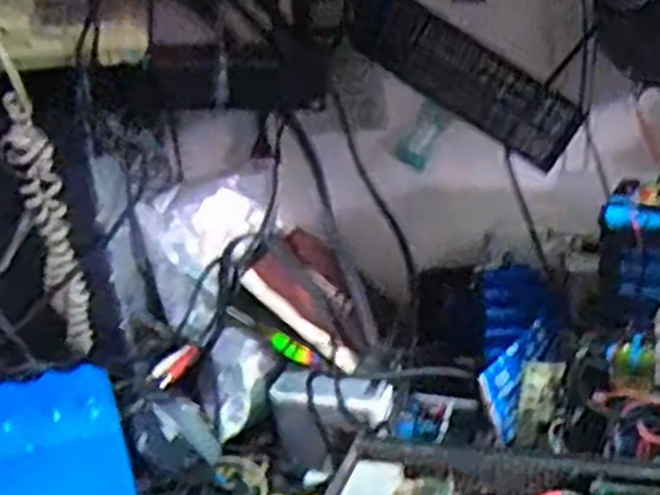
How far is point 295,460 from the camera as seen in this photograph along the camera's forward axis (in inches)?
31.59

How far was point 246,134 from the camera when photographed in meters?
0.95

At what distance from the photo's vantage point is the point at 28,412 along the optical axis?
25.83 inches

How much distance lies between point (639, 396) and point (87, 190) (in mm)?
508

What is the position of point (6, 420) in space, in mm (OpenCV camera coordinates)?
(-235, 127, 648)

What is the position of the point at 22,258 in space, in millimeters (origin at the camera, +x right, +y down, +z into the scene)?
(-270, 11, 793)

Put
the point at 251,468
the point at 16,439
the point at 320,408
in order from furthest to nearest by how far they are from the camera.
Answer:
the point at 251,468 > the point at 320,408 > the point at 16,439

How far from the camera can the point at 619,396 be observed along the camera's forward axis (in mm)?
616

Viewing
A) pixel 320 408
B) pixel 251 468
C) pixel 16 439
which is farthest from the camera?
pixel 251 468

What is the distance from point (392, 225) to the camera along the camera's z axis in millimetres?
848

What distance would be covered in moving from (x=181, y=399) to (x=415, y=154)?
323mm

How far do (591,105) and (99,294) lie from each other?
1.594 ft

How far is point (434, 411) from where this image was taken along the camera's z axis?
0.77 meters

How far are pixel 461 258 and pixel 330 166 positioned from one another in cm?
15.7

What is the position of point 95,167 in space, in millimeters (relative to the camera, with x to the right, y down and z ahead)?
(-207, -70, 802)

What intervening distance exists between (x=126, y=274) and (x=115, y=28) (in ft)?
0.78

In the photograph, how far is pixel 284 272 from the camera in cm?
82.3

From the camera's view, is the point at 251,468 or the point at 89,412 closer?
the point at 89,412

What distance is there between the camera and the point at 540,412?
67.6cm

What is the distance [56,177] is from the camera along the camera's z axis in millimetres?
786

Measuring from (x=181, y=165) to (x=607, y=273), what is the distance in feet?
1.63

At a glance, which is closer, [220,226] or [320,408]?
[320,408]

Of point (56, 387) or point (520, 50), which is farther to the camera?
point (520, 50)
